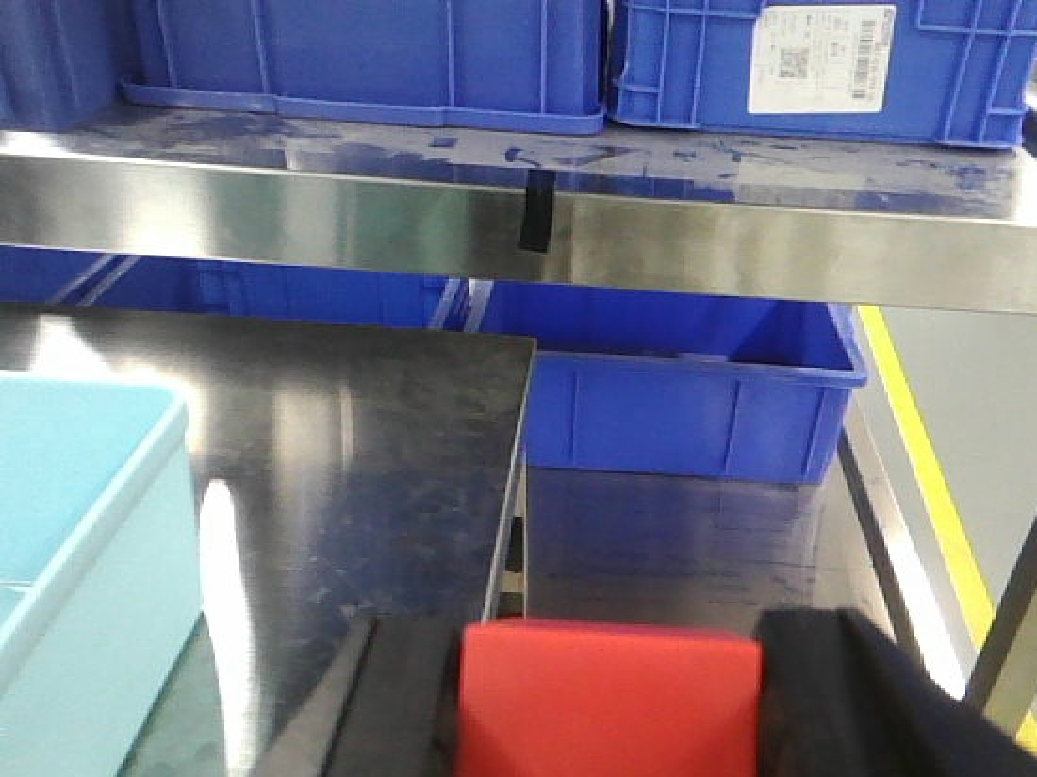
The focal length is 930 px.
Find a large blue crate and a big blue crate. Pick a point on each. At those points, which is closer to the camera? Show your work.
Large blue crate: at (655, 381), depth ≈ 106.5 cm
Big blue crate: at (956, 57), depth ≈ 67.2 cm
Comparison: 67.2 < 106.5
Closer to the camera: big blue crate
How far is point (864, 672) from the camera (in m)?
0.097
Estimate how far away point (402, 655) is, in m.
0.098
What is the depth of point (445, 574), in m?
0.410
